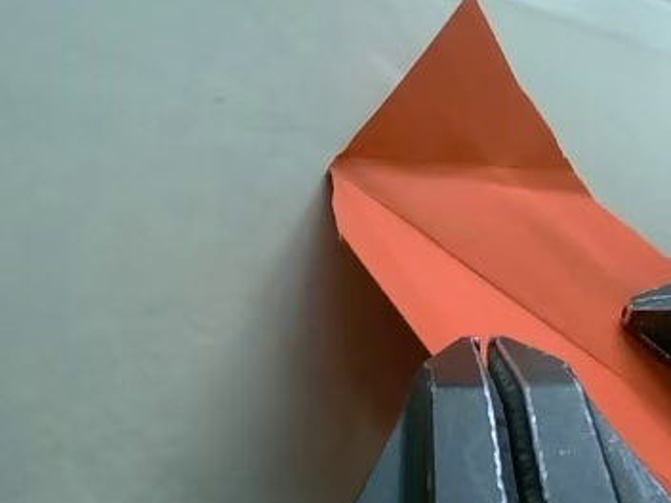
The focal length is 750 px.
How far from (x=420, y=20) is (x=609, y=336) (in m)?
0.12

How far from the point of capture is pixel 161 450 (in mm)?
106

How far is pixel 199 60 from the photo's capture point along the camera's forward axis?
166mm

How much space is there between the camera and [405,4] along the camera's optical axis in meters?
0.23

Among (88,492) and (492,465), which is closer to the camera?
(492,465)

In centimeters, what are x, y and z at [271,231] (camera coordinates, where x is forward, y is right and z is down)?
(14.4, -1.2, -0.4)

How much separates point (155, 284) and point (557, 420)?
7.4 cm

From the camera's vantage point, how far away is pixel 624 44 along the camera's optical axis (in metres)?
0.34

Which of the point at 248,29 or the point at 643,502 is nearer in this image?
the point at 643,502

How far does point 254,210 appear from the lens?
14.5cm

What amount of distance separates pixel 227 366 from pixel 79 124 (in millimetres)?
51

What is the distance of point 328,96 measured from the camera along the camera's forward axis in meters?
0.18

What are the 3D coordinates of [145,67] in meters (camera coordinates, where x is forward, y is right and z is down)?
(0.157, -0.037, -0.036)

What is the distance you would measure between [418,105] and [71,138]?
7.7 cm

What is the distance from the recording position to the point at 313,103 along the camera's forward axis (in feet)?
0.58

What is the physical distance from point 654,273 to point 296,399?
0.12 meters

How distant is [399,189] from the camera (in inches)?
6.70

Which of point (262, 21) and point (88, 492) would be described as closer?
point (88, 492)

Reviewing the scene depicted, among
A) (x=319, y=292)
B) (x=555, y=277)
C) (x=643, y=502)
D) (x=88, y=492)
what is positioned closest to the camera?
(x=643, y=502)

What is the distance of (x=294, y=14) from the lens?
7.74 inches

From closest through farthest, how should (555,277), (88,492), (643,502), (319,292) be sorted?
(643,502) → (88,492) → (319,292) → (555,277)

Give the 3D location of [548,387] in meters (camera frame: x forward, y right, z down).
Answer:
(0.074, 0.022, 0.014)
